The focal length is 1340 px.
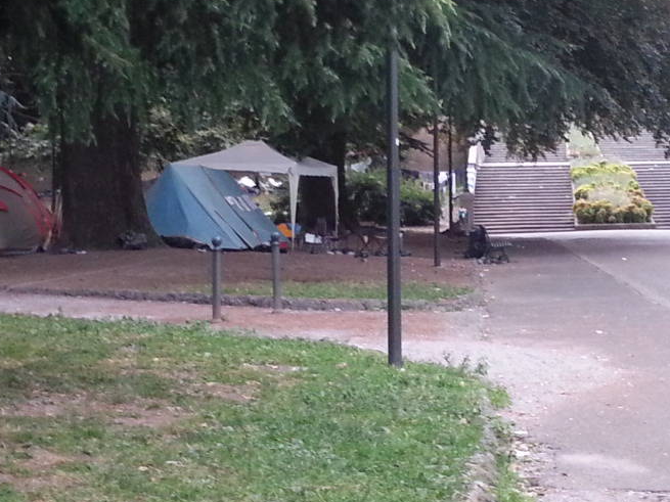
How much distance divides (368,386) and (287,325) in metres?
5.58

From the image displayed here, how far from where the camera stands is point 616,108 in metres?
30.2

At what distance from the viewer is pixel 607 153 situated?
207ft

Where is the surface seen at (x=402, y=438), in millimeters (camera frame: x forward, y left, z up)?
(8556, -431, -1192)

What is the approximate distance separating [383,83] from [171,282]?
171 inches

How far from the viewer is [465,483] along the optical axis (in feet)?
24.2

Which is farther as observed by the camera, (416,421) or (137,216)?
(137,216)

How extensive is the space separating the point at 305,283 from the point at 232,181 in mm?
9457

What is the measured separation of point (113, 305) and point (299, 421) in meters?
9.42

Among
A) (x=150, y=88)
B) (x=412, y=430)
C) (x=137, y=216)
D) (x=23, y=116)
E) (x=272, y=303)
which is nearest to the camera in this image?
(x=412, y=430)

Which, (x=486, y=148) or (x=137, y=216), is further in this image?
(x=486, y=148)

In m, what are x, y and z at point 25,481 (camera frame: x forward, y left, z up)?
(7.01, 1.60, -1.19)

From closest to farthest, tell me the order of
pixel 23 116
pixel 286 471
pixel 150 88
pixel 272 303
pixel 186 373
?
pixel 286 471 < pixel 186 373 < pixel 150 88 < pixel 272 303 < pixel 23 116

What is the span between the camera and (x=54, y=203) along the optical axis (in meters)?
30.5

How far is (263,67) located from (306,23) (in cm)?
241

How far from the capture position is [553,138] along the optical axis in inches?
1305

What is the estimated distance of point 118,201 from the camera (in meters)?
25.5

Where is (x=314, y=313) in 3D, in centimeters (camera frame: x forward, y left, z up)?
(1765, 27, -82)

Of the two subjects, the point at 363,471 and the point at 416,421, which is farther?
the point at 416,421

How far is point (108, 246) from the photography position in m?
25.3

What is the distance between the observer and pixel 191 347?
1287cm

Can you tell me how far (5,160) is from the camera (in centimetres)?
4707

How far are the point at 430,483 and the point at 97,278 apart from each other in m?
13.8
